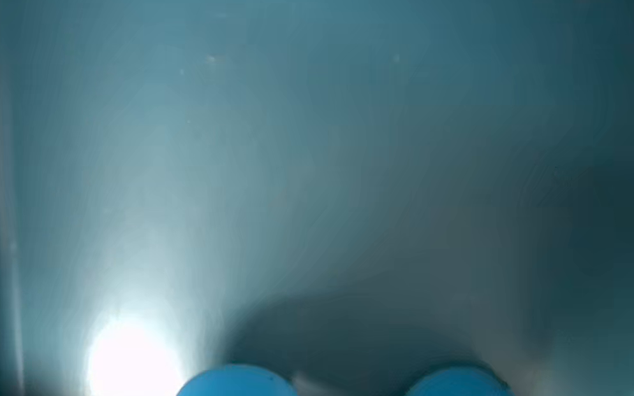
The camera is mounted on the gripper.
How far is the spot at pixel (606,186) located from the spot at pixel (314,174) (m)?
approx. 0.070 m
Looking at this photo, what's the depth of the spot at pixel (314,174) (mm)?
approx. 109 mm
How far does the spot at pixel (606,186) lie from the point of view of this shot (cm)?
approx. 11.9 cm
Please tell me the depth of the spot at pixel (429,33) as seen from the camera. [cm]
approx. 11.0 cm
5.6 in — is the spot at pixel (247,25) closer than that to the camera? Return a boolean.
true
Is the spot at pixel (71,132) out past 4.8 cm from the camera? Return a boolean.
true
